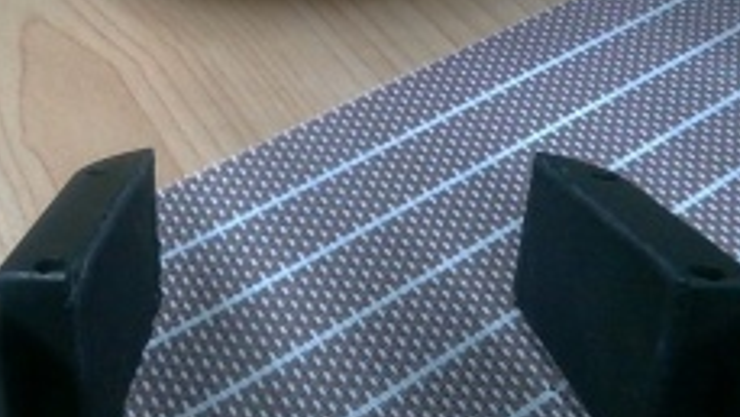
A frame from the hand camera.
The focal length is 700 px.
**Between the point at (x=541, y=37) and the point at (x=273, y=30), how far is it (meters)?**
0.058 meters

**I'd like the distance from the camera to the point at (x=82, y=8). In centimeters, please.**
14.4 centimeters

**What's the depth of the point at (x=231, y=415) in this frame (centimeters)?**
10.5 centimeters

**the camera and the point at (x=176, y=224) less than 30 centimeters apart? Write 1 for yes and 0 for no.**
1

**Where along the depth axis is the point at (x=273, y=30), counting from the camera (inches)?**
5.8 inches

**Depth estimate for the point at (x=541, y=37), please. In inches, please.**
6.2 inches

